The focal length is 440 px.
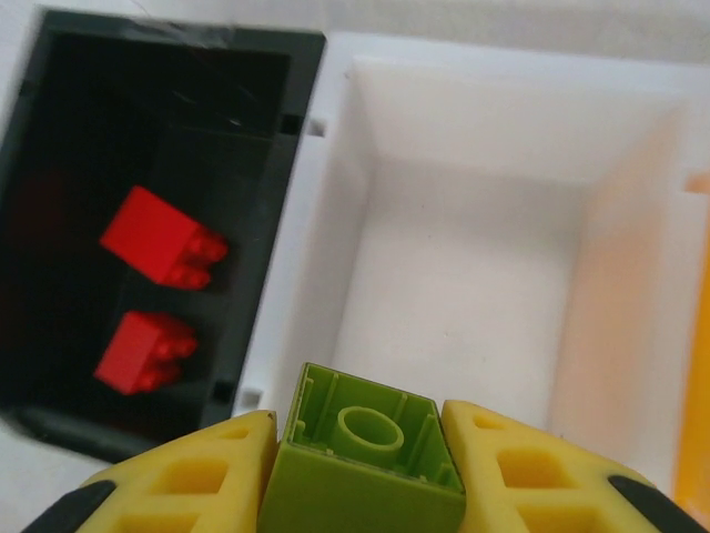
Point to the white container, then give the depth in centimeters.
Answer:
(466,279), 20.1 centimeters

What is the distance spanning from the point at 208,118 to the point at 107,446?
0.16 metres

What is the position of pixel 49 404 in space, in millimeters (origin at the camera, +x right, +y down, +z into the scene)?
(-130, 59, 187)

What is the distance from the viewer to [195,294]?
0.22 meters

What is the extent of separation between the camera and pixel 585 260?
182 mm

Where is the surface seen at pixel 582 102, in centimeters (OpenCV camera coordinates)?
(7.2, -5.1, 13.4)

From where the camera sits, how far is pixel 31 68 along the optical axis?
0.17 meters

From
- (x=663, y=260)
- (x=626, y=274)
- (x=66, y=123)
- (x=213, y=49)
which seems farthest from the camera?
(x=66, y=123)

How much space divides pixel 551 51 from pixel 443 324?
0.14m

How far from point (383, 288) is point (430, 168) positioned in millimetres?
61

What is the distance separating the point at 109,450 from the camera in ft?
0.58

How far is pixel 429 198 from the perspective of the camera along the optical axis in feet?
0.68

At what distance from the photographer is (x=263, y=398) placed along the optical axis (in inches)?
5.14

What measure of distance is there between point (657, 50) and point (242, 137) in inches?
8.11

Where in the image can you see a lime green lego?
(357,426)

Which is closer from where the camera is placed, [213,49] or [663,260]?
[663,260]

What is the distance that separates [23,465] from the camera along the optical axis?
22.9 centimetres

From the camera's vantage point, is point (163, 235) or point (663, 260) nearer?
point (663, 260)

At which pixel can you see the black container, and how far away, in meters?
[67,133], 0.184 meters

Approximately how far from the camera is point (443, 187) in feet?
0.68
